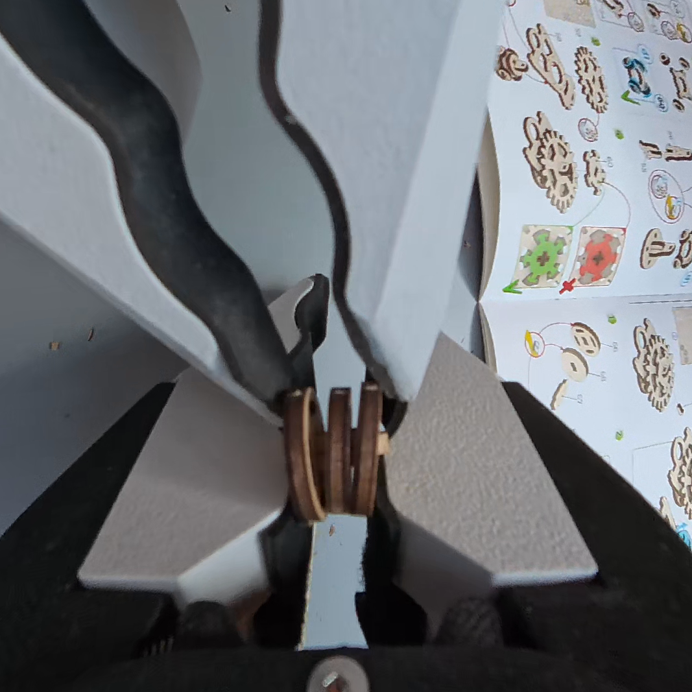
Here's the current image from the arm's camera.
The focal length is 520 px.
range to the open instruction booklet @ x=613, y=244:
20.9 centimeters
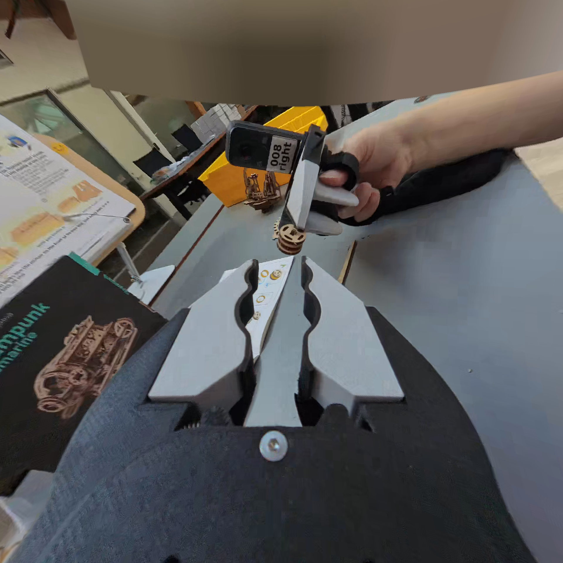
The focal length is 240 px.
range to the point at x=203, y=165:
247.6 centimeters
